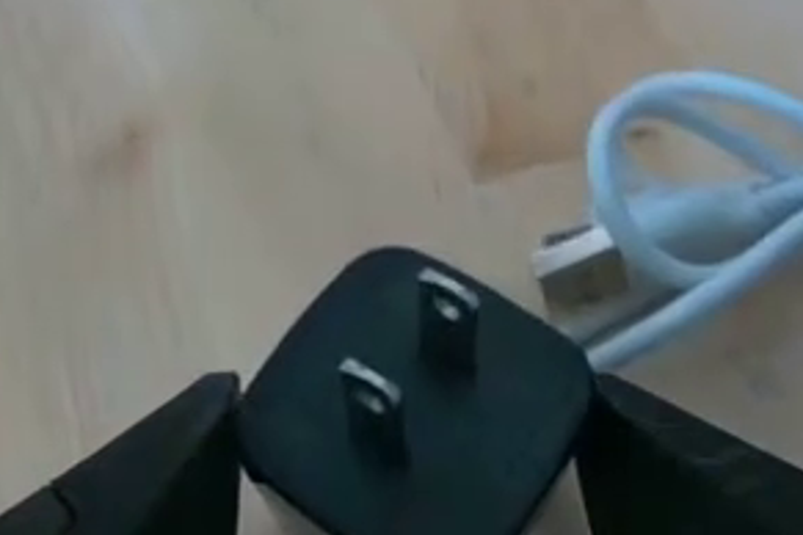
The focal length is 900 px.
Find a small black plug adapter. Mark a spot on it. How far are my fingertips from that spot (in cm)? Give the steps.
Where the fingertips would meet: at (413, 414), depth ≈ 11.0 cm
Small black plug adapter: at (412, 428), depth ≈ 9.2 cm
Ahead = object depth - fingertip depth = 9.2 - 11.0 = -1.8 cm
Right of the fingertips ≈ -0.2 cm
Down from the fingertips ≈ -0.1 cm
Distance = √(ahead² + right² + down²) = √((-1.8)² + (-0.2)² + (-0.1)²) = 1.8 cm
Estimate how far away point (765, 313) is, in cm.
13.7
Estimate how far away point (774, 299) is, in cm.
13.9
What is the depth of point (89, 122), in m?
0.166
